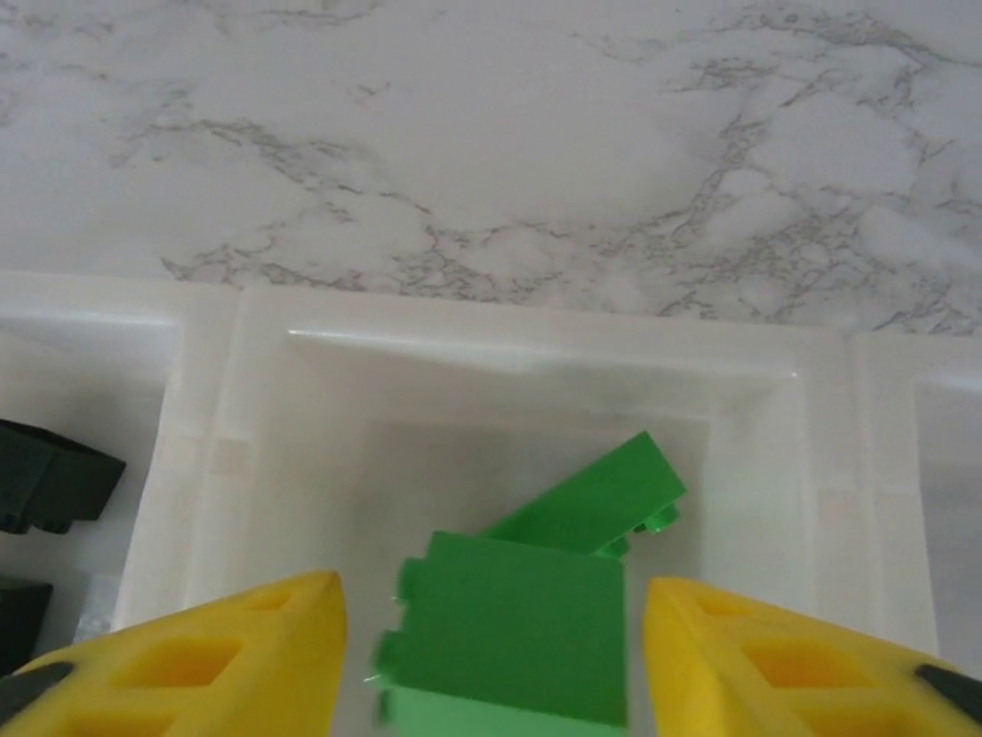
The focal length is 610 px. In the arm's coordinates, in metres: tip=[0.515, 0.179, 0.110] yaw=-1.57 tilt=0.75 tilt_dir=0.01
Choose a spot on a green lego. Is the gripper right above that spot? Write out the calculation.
Green lego: at (629, 490)
Where the gripper would land: (500, 591)
Gap right in the picture ≈ 0.033 m
Gap up in the picture ≈ 0.025 m
Picture right, in the arm's axes = (cos(yaw), sin(yaw)) = (cos(-1.57), sin(-1.57)) = (0.001, -1.000)
Picture up, in the arm's axes = (-sin(yaw), cos(yaw)) = (1.000, 0.001)
Move = gap right × picture right + gap up × picture up = 0.033 × (0.001, -1.000) + 0.025 × (1.000, 0.001) = (0.025, -0.033) m
New position = tip + move = (0.515, 0.179) + (0.025, -0.033) = (0.540, 0.146) m
Length of the move = √(0.025² + (-0.033)²) = 0.041 m
Lined up (within 0.02 m)? 0.041 ≥ 0.02, so no
